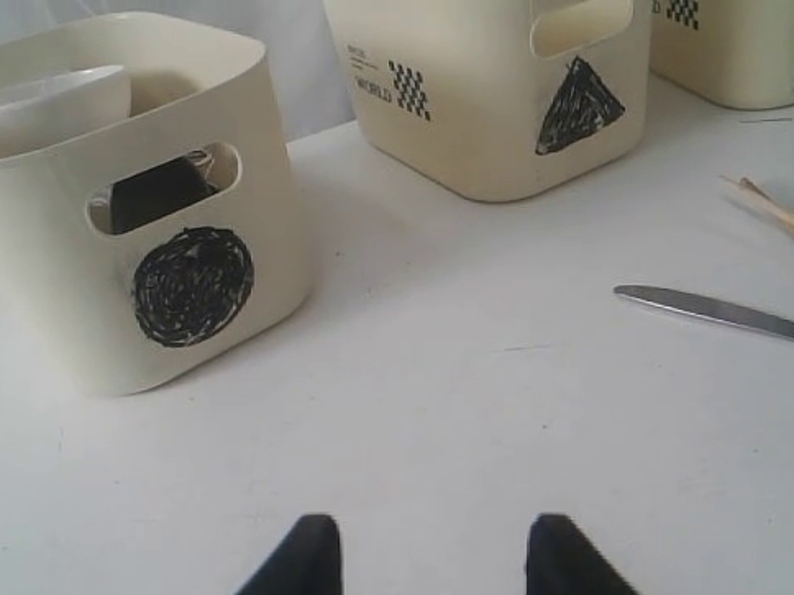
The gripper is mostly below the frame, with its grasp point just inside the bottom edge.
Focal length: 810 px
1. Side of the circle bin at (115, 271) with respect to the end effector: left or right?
Left
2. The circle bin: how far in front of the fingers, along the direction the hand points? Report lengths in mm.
275 mm
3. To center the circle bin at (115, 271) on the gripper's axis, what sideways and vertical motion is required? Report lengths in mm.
148 mm to the left, 25 mm down
